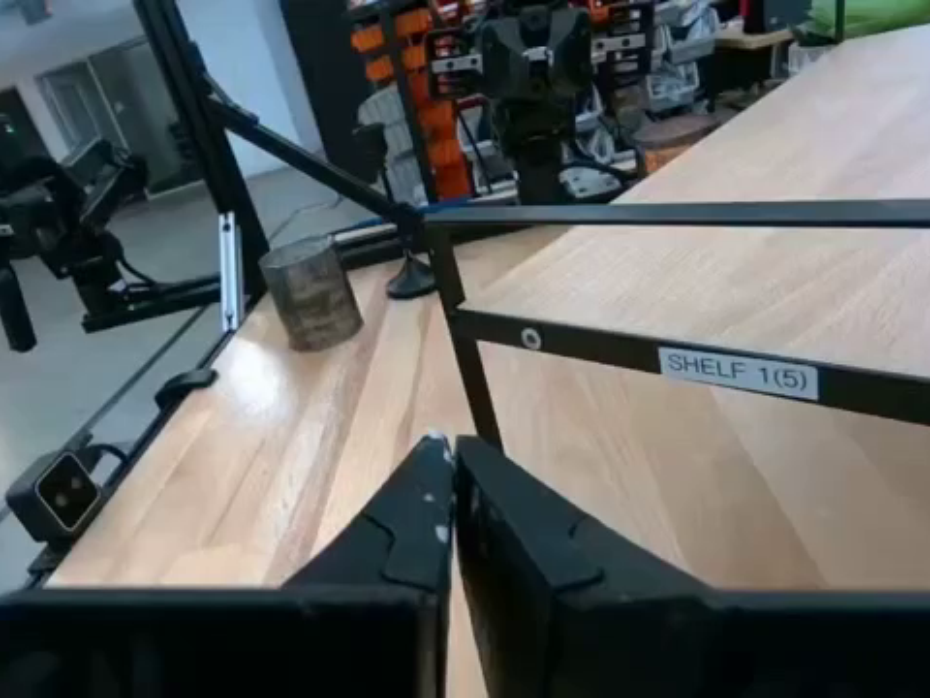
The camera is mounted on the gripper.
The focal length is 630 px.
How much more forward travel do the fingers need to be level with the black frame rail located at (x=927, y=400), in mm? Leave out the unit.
17

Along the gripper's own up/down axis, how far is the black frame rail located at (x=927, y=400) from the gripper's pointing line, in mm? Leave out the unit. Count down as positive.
-3

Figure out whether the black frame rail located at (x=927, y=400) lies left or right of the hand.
right

